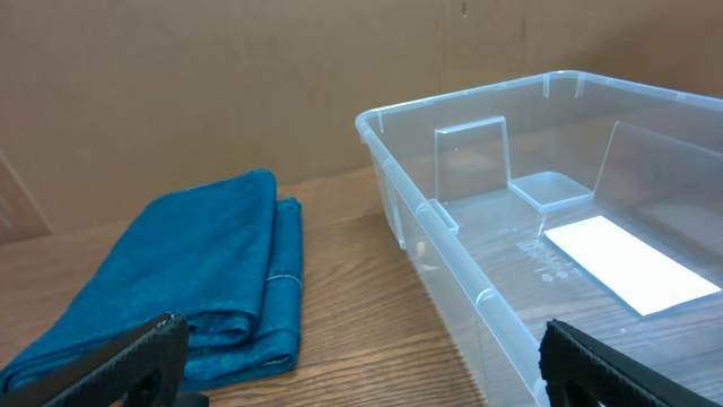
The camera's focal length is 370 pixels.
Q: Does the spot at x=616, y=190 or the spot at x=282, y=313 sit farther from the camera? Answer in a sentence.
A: It would be the spot at x=616, y=190.
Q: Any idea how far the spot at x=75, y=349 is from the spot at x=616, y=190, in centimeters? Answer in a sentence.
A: It comes to 53.1 cm.
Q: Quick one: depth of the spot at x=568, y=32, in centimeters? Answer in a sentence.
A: The camera is 59.8 cm from the spot at x=568, y=32.
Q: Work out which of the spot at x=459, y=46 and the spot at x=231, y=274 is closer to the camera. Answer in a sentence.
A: The spot at x=231, y=274 is in front.
